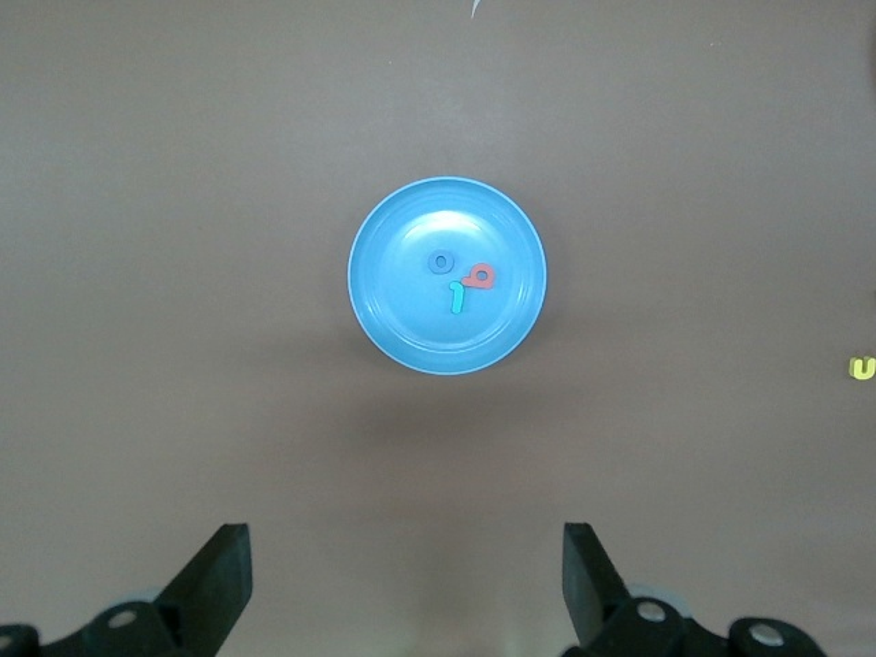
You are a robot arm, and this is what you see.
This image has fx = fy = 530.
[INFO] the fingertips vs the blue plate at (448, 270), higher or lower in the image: lower
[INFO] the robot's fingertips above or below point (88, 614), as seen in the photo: above
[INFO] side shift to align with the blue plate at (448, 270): right: 1.6 centimetres
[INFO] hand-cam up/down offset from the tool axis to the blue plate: up: 9.4 centimetres
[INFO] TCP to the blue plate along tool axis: 38.9 centimetres
